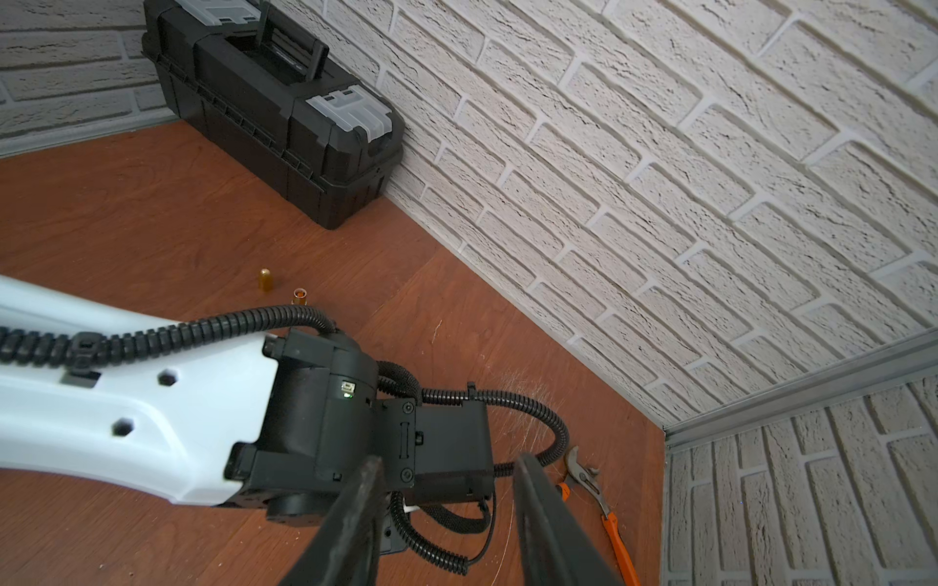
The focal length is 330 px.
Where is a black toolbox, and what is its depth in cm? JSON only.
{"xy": [252, 80], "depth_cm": 49.8}
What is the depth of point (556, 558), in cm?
6.1
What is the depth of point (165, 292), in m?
0.45
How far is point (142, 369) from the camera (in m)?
0.13
